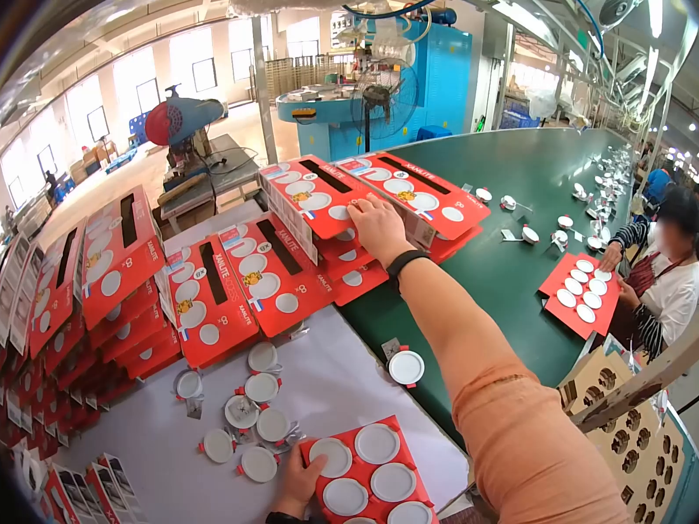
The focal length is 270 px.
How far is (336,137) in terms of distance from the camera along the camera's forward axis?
2.29m

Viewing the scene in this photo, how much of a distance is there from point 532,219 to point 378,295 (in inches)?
33.84

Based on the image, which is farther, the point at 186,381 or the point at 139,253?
the point at 186,381

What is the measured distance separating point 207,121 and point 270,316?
1.25m

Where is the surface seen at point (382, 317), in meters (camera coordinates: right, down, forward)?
(0.078, 0.132, 0.626)

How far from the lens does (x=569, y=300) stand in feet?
1.93

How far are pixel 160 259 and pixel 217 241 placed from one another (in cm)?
39.2

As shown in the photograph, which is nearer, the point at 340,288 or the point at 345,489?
the point at 345,489

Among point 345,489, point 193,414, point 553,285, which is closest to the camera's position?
point 345,489

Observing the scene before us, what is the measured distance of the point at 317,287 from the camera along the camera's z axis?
0.57 meters

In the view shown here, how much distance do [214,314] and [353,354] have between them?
322mm

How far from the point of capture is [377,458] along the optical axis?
0.35 meters

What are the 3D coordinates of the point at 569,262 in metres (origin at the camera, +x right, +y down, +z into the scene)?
(0.787, -0.007, 0.730)

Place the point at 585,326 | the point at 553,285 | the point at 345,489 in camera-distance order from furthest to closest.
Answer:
the point at 553,285 → the point at 585,326 → the point at 345,489

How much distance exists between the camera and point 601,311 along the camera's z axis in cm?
53.2

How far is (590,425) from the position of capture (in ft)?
0.74

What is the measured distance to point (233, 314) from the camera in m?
0.53

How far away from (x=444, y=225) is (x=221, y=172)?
1.28 meters

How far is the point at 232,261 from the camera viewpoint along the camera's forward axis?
634 millimetres

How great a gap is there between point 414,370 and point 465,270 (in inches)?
15.79

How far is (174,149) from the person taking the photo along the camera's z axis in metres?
1.24

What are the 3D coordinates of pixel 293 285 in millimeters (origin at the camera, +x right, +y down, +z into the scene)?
(-122, 50, 575)

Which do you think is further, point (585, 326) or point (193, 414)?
point (585, 326)
